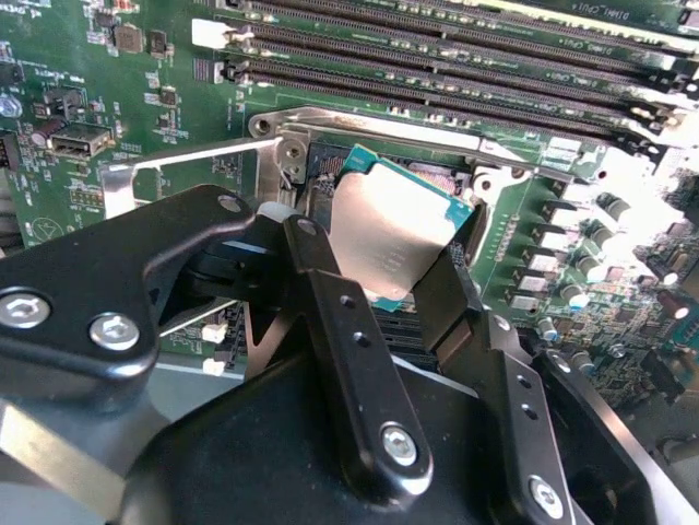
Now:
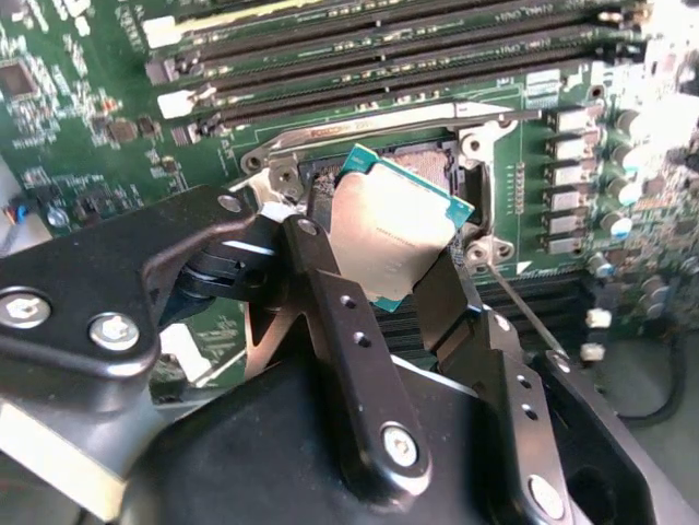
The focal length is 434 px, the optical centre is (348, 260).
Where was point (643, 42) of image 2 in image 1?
[664, 147]
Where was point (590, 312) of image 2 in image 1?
hidden
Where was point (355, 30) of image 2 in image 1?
[418, 32]
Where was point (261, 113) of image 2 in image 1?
[292, 78]
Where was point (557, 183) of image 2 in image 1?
[542, 244]
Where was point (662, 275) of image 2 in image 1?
[591, 352]
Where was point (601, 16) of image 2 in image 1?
[633, 110]
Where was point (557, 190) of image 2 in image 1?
[539, 251]
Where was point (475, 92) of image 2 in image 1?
[503, 136]
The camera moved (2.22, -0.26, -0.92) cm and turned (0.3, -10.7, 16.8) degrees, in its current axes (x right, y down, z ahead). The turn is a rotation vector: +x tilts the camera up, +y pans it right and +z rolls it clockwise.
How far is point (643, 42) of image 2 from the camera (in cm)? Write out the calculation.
Same point in image 1: (664, 147)
Lens distortion: small
With the camera's turn undone = (664, 147) rotated by (-0.3, 10.7, -16.8) degrees = (749, 17)
Parallax in x = 749 − 643 = 106 px
Pixels from centre = 749 − 348 = 401 px
Depth = (focal length × move right − pixels from centre × move ahead) / parallax = (434 × 2.22 − 401 × (-0.92)) / 106 = (963.48 − (-368.92)) / 106 = 1332.4 / 106 = 12.6 cm
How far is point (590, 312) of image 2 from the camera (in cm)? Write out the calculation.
Same point in image 1: hidden, so can't triangulate
Estimated depth ≈ 18.2 cm
